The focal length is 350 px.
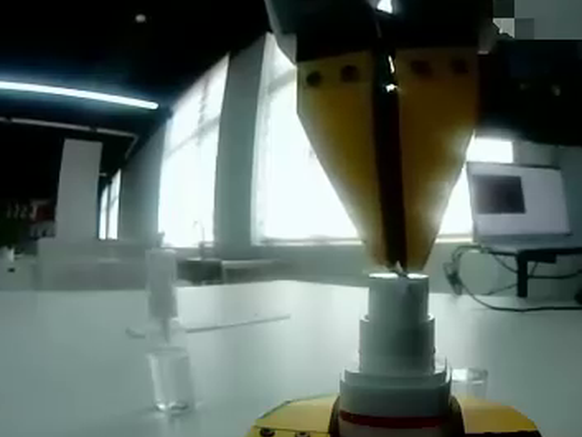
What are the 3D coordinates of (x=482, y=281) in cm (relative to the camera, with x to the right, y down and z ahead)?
(63.7, 20.8, 104.0)

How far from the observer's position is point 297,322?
602 millimetres

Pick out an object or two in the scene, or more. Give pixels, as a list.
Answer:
- white table (40, 411)
- clear cover (167, 380)

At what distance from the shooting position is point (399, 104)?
85 mm

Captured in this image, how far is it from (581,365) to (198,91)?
3997mm

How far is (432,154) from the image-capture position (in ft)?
0.275

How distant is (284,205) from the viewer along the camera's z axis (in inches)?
89.07

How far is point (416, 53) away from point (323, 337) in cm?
45.0

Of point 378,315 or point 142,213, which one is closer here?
point 378,315

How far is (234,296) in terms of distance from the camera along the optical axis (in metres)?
0.992

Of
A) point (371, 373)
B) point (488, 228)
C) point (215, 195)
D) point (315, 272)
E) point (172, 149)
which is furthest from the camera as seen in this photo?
point (172, 149)

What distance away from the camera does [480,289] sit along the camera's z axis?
103.9cm

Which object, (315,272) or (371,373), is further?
(315,272)

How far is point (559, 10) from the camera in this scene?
2.761 feet

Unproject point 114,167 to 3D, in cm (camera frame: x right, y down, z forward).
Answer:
(-286.9, -83.7, 508.0)

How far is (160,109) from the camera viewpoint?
13.996 feet

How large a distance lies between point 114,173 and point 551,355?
5857 millimetres

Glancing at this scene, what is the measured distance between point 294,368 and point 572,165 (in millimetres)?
1044
